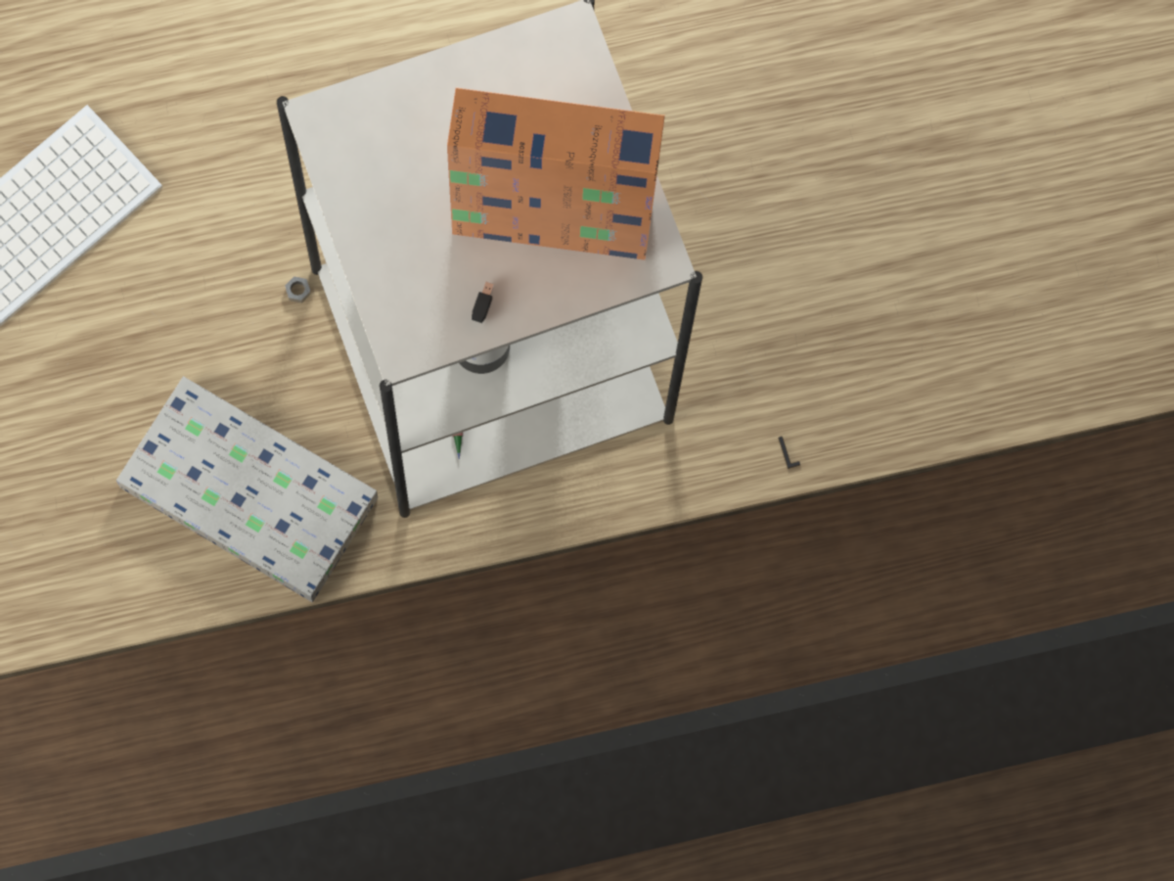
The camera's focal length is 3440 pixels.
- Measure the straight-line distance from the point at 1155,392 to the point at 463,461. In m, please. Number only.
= 0.79
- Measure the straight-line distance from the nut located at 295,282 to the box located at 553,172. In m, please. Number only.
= 0.89
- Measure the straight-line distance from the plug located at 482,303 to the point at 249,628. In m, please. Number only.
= 1.26
